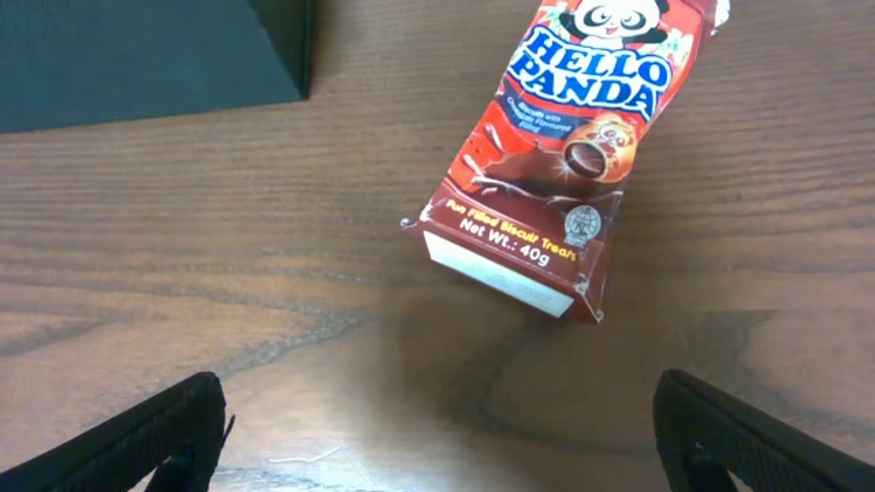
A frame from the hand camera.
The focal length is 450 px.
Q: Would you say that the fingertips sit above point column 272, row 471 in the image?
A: Yes
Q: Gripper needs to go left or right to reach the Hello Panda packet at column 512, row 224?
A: Right
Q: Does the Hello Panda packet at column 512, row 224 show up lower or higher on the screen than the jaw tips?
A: Higher
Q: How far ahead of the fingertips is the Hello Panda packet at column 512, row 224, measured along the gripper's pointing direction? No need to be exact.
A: 59 millimetres
